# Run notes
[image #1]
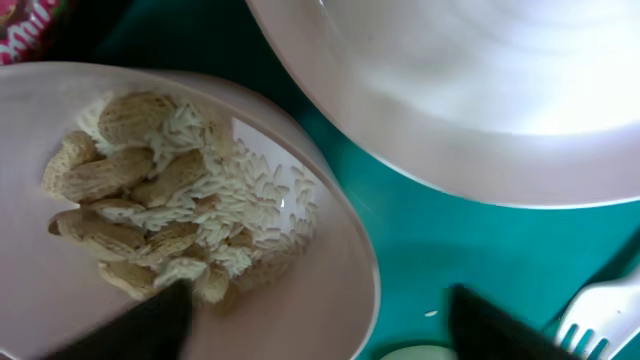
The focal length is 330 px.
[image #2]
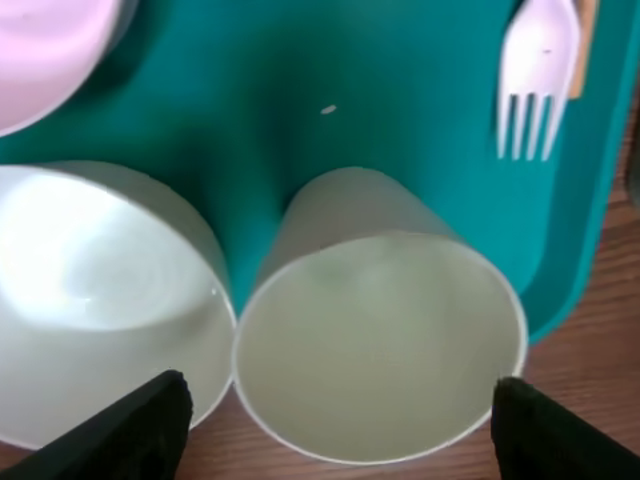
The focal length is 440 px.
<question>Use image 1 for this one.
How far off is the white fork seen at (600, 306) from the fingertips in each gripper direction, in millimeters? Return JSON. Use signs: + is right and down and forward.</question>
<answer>{"right_mm": 127, "down_mm": 42, "forward_mm": 35}</answer>
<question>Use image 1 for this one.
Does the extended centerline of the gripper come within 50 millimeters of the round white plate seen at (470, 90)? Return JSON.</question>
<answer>{"value": false}</answer>
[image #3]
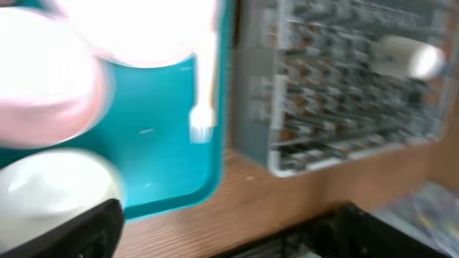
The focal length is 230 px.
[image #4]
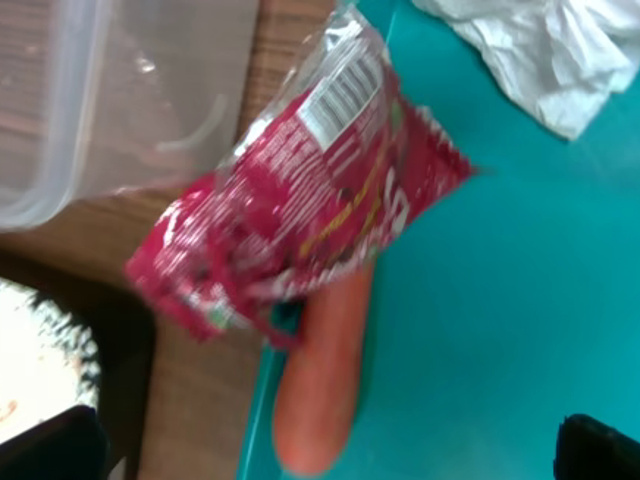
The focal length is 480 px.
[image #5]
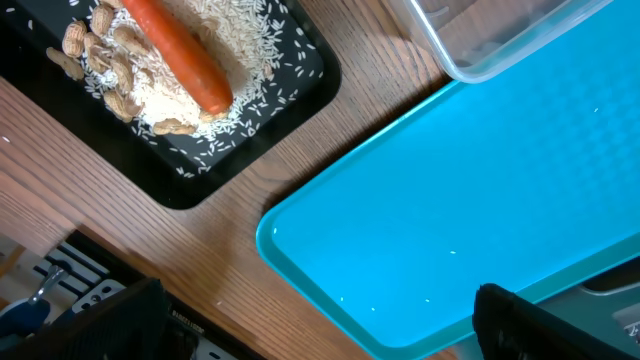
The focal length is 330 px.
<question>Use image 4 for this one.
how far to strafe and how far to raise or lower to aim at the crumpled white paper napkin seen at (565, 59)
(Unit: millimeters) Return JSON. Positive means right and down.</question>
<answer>{"right_mm": 66, "down_mm": -66}</answer>
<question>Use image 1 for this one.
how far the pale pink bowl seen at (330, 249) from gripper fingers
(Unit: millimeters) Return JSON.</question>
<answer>{"value_mm": 23}</answer>
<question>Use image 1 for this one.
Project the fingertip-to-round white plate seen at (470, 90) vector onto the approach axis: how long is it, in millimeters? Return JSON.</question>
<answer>{"value_mm": 29}</answer>
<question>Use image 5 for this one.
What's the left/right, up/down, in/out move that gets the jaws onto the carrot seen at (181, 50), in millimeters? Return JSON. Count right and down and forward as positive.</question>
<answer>{"right_mm": -96, "down_mm": -55, "forward_mm": 169}</answer>
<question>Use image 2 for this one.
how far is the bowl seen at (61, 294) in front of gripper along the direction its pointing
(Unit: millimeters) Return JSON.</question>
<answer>{"value_mm": 87}</answer>
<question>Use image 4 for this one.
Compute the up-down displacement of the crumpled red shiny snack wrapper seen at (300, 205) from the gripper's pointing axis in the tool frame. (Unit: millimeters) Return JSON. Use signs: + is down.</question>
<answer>{"down_mm": -27}</answer>
